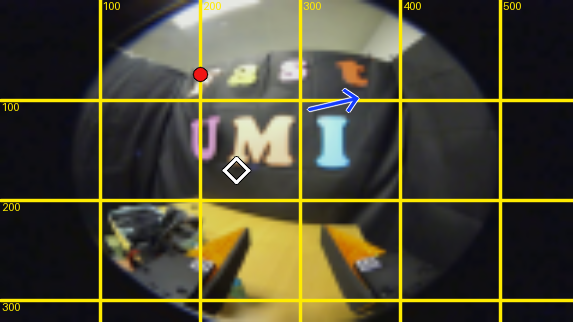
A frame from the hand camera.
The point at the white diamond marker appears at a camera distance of 83 centimeters.
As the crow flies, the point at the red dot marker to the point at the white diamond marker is 119 centimeters.
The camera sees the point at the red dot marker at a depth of 95 centimeters.
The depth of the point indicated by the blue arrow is 72 centimeters.
